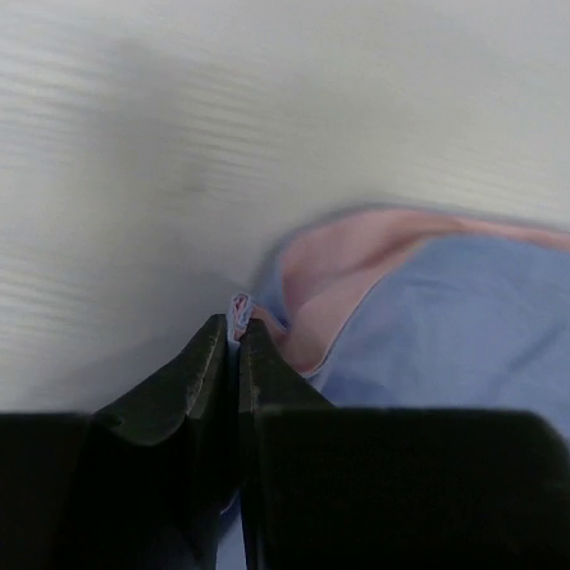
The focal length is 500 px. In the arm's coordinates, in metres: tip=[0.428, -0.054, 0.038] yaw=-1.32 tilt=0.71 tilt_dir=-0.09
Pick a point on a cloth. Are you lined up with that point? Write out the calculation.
Cloth: pixel (475, 320)
Going straight down, the gripper lands at: (228, 313)
Offset right in the picture ≈ 0.095 m
Offset up in the picture ≈ -0.010 m
Picture right, in the arm's axes = (cos(yaw), sin(yaw)) = (cos(-1.32), sin(-1.32)) = (0.248, -0.969)
Picture up, in the arm's axes = (-sin(yaw), cos(yaw)) = (0.969, 0.248)
Move = offset right · picture right + offset up · picture up = 0.095 · (0.248, -0.969) + (-0.010) · (0.969, 0.248) = (0.014, -0.095) m
New position = tip + move = (0.428, -0.054) + (0.014, -0.095) = (0.442, -0.149) m
Length of the move = √(0.014² + (-0.095)²) = 0.096 m
Lined up (within 0.02 m)? 0.096 ≥ 0.02, so no
